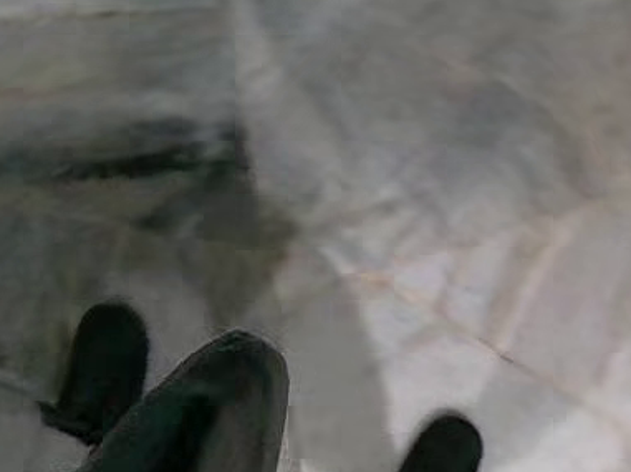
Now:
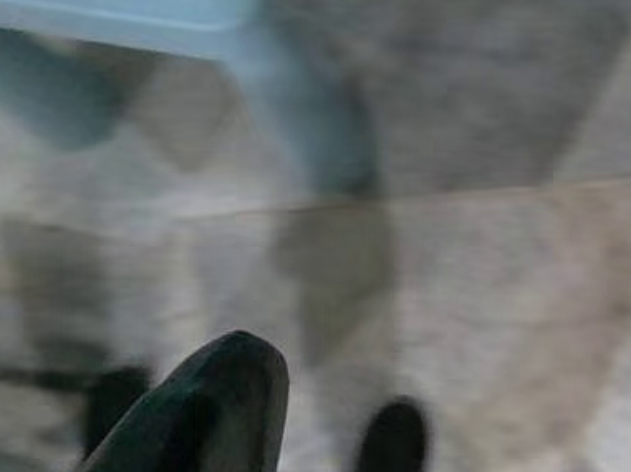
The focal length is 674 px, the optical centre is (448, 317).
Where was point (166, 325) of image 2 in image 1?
[244, 87]
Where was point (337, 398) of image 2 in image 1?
[430, 121]
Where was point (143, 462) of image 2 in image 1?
on the gripper
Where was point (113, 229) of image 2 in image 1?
[168, 5]
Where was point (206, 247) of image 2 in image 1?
[267, 3]
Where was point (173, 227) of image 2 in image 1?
out of view
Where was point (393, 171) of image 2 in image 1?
out of view
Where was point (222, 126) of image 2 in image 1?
out of view
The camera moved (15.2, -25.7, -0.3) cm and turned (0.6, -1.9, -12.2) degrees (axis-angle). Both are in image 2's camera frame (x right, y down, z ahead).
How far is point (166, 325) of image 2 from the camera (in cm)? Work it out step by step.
Match in image 1: (244, 87)
Lens distortion: small
Corrected for the turn = (244, 87) rotated by (-0.6, 1.9, 12.2) degrees = (320, 62)
Disparity in y = 62 − 325 = -263 px
Pixels from centre = 62 − 317 = -255 px
Depth = (focal length × move down − pixels from centre × move ahead) / disparity = (674 × (-25.7) − (-255) × (-0.3)) / (-263) = (-17321.8 − 76.5) / (-263) = -17398.3 / (-263) = 66.2 cm
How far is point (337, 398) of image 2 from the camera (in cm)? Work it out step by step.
Match in image 1: (430, 121)
Lens distortion: small
Corrected for the turn = (430, 121) rotated by (-0.6, 1.9, 12.2) degrees = (493, 131)
Disparity in y = 131 − 398 = -267 px
Pixels from centre = 131 − 317 = -186 px
Depth = (focal length × move down − pixels from centre × move ahead) / disparity = (674 × (-25.7) − (-186) × (-0.3)) / (-267) = (-17321.8 − 55.8) / (-267) = -17377.6 / (-267) = 65.1 cm
